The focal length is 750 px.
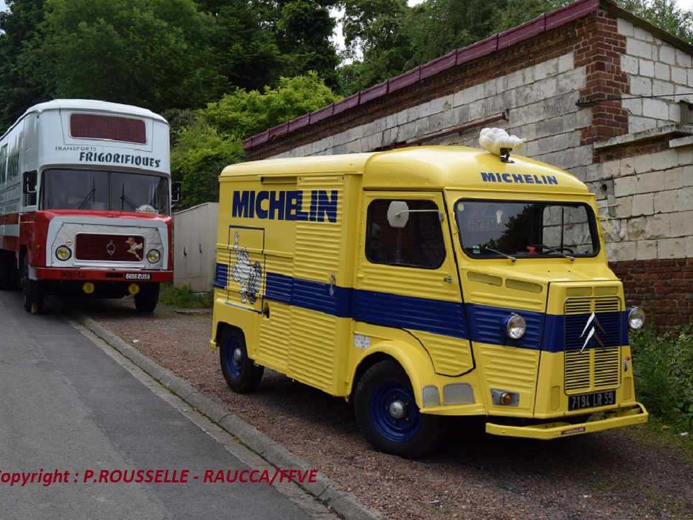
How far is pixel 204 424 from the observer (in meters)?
7.46

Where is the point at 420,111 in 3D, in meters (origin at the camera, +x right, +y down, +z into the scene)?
(1.22, -2.45, 12.44)

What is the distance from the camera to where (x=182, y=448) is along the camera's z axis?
6598mm

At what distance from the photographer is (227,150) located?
24.5 meters

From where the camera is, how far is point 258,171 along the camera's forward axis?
27.0 ft

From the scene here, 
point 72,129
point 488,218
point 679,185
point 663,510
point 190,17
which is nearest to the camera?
point 663,510

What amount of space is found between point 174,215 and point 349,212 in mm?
14252

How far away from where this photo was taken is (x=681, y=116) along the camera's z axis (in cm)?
1031

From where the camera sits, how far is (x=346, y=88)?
42.9 metres

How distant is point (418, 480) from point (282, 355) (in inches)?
94.6

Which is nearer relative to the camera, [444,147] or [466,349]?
[466,349]

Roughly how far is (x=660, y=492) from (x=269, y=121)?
76.1 feet

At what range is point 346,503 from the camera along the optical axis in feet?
17.1

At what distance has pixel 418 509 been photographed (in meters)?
5.05

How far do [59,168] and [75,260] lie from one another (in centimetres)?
179

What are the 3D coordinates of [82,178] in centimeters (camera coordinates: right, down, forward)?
(-499, -153, 1421)

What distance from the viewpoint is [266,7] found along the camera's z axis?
47003mm

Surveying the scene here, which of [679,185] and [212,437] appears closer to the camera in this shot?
[212,437]

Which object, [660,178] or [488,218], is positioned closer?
[488,218]

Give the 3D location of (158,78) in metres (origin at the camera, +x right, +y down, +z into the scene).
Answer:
(-10.96, -10.58, 43.94)

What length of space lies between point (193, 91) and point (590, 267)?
38766 mm

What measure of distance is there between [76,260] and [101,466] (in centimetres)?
855

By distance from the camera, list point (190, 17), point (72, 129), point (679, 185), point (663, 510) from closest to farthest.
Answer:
point (663, 510), point (679, 185), point (72, 129), point (190, 17)
